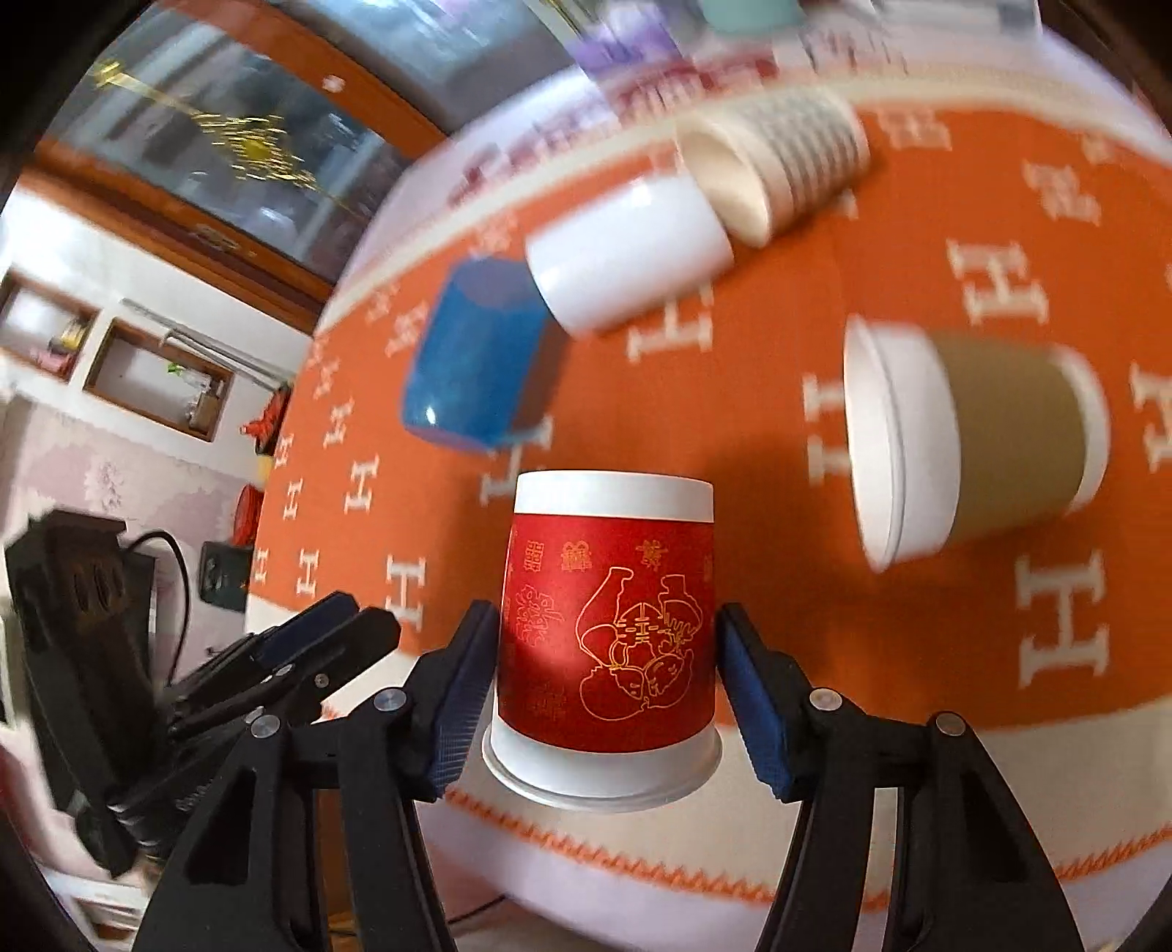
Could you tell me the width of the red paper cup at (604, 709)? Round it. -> I'd estimate 5 centimeters.
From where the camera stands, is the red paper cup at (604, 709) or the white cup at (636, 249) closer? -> The red paper cup, by the look of it.
